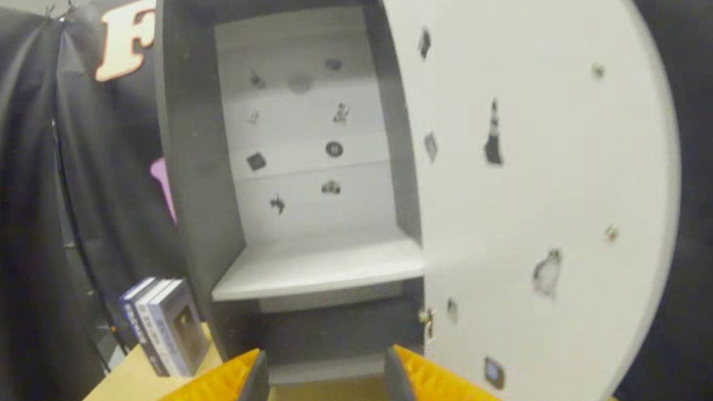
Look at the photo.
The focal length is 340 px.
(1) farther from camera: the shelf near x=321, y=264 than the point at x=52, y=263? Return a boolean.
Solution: false
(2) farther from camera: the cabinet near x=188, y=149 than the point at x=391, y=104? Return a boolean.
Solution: false
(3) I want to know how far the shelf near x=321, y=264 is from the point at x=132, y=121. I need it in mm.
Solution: ~716 millimetres
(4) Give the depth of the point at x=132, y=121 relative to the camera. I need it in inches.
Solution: ~30.0 inches
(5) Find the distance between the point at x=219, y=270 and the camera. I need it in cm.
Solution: ~49.8 centimetres
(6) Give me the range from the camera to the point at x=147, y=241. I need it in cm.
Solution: ~79.5 centimetres
